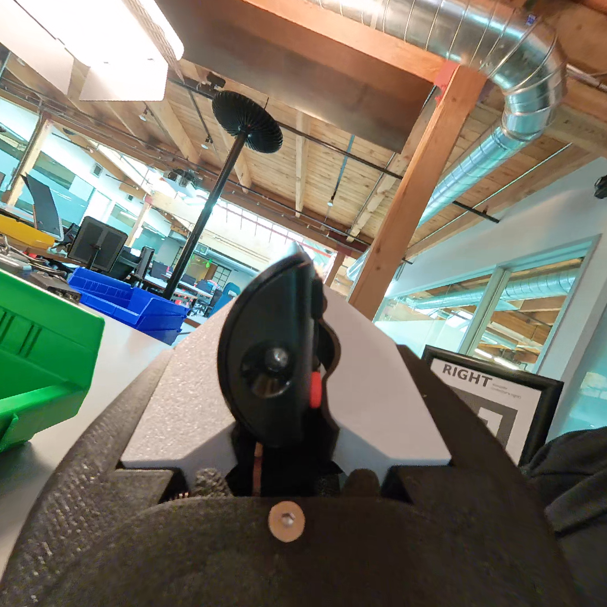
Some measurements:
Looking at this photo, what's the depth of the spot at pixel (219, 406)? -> 7.3 cm
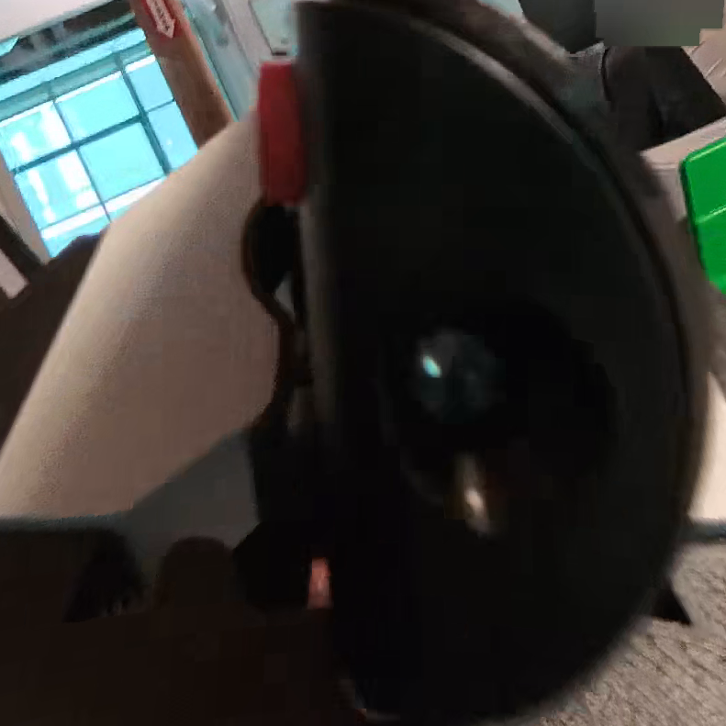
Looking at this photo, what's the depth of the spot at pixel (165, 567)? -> 6.8 cm
